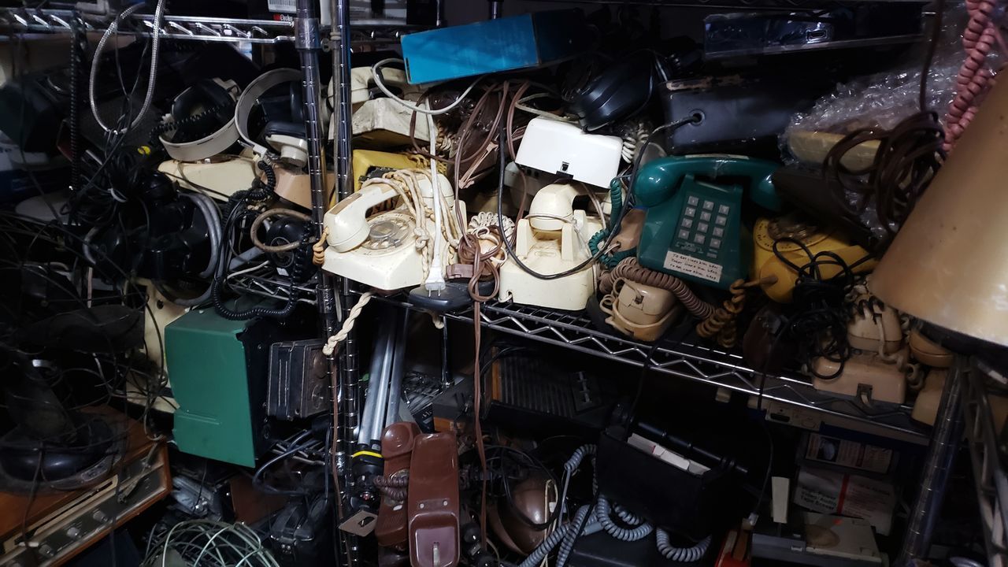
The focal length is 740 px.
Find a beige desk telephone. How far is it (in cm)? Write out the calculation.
Location: (391, 231)
Endpoints: (323, 266), (453, 198)
Span in the image = √((453 - 323)² + (266 - 198)²) = 147 px
Physical span ≈ 23.0 cm
Distance = focal length × physical span / span in the image = 740 × 23.0 / 147 = 115.8 cm
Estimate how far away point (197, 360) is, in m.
1.385
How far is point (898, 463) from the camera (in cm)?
116.3
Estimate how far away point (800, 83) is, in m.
1.007
